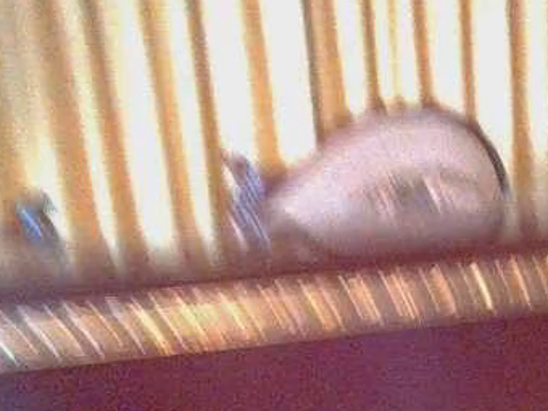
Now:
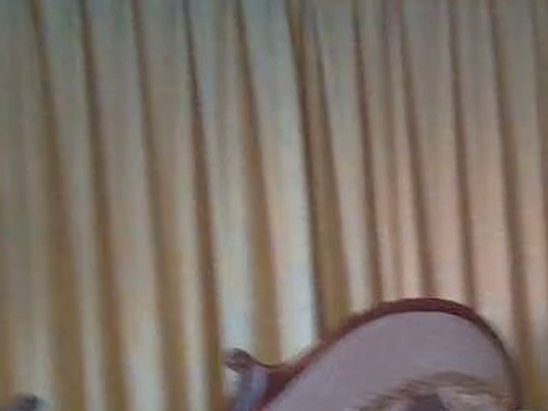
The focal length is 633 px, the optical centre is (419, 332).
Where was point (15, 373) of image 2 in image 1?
[22, 171]
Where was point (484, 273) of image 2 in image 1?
[483, 78]
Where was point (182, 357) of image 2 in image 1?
[183, 156]
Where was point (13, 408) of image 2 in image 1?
[23, 189]
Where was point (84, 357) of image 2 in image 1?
[87, 154]
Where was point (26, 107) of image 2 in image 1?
out of view
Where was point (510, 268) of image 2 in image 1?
[510, 74]
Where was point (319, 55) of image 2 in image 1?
out of view
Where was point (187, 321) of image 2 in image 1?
[185, 120]
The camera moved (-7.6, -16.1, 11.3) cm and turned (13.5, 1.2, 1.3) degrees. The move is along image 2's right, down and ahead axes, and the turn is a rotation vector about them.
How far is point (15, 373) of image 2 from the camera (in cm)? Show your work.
Match in image 1: (22, 171)
Lens distortion: too large to triangulate
Depth by eye ≈ 216.6 cm
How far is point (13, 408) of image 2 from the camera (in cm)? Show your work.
Match in image 1: (23, 189)
Lens distortion: too large to triangulate
Depth by eye ≈ 167.7 cm
